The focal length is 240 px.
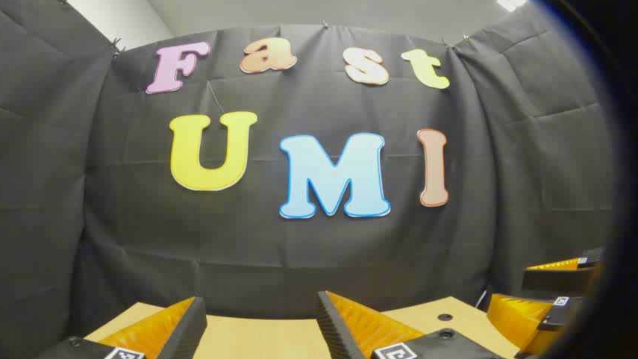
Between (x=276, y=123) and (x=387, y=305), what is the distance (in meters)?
0.98

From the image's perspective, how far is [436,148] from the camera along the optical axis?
1.01 metres

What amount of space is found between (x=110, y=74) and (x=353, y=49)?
4.172 ft

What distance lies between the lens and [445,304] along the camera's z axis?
783 millimetres

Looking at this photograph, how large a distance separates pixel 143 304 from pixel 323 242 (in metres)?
0.72

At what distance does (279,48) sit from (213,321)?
1309mm

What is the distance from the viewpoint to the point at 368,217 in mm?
906

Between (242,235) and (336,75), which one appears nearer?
(242,235)

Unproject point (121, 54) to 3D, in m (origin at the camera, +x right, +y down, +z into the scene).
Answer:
(-0.994, -0.813, 0.788)

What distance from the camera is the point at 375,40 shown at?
3.621 ft

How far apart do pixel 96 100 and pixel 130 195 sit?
2.152 ft

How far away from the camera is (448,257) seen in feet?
3.13

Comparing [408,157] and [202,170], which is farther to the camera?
[408,157]

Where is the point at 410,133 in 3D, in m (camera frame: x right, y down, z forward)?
(0.424, -0.233, 1.012)

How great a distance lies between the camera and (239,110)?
892 millimetres

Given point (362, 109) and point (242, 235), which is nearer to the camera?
point (242, 235)

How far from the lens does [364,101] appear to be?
3.313ft

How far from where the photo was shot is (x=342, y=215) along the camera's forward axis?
2.913 ft

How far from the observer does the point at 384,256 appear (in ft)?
2.93

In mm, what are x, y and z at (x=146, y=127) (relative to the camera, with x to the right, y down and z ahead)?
(-711, -268, 798)

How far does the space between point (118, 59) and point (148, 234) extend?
3.552ft
